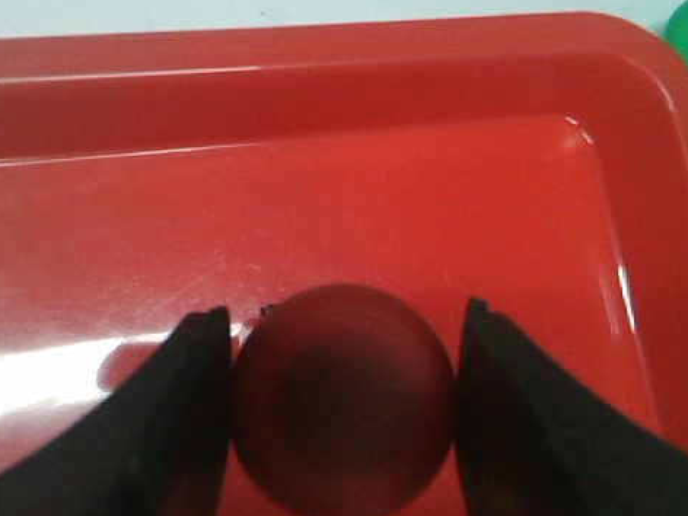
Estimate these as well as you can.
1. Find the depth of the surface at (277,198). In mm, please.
It's about 220 millimetres away.
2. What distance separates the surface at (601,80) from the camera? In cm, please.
It's 22.4 centimetres away.
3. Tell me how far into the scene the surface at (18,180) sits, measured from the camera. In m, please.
I'd say 0.205 metres.
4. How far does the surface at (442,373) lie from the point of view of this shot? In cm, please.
Roughly 11.7 centimetres from the viewpoint.
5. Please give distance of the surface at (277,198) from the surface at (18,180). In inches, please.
2.9 inches
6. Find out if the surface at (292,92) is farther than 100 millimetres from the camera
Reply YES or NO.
YES.
